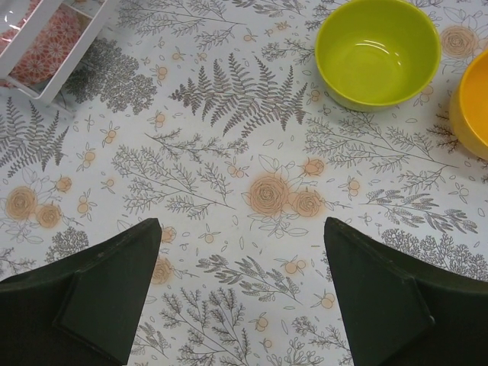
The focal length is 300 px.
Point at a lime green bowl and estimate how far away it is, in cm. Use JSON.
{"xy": [378, 46], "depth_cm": 31.7}
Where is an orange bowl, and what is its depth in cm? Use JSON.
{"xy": [470, 126], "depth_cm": 24.7}
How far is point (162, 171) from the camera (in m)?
0.334
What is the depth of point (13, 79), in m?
0.273
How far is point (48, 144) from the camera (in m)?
0.357
